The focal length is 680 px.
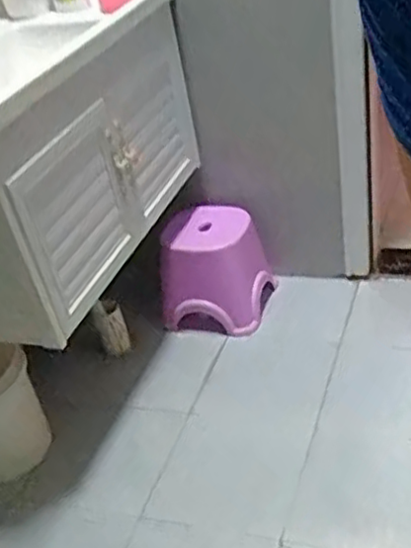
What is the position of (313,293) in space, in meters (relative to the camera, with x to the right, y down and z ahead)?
(0.327, 0.059, 2.051)

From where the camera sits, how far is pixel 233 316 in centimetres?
186.3

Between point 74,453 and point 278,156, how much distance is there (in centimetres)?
103.9

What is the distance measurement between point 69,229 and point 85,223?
59 millimetres

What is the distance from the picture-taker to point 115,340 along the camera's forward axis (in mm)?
1797

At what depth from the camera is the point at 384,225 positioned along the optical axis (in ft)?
6.779

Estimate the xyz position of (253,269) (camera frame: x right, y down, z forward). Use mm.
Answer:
(137, -10, 1955)

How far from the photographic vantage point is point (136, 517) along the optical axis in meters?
1.389

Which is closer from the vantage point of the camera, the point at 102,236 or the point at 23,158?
the point at 23,158

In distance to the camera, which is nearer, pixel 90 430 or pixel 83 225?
pixel 83 225

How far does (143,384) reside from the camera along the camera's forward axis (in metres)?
1.720

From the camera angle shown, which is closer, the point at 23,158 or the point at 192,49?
the point at 23,158

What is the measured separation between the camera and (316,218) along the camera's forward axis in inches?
83.75

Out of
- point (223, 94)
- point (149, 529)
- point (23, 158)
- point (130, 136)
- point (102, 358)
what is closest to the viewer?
point (23, 158)

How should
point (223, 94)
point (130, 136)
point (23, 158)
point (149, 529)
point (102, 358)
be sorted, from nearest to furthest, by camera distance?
point (23, 158) < point (149, 529) < point (130, 136) < point (102, 358) < point (223, 94)

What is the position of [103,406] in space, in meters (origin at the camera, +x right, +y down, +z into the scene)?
(-0.267, 0.345, 1.769)

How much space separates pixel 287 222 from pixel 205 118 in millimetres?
392

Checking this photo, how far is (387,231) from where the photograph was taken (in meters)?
2.073

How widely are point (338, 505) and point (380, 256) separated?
0.861 meters

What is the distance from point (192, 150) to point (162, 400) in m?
0.667

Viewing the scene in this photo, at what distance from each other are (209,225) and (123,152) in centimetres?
41.5

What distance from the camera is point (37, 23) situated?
1800 mm

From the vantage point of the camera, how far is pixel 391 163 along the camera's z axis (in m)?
1.957
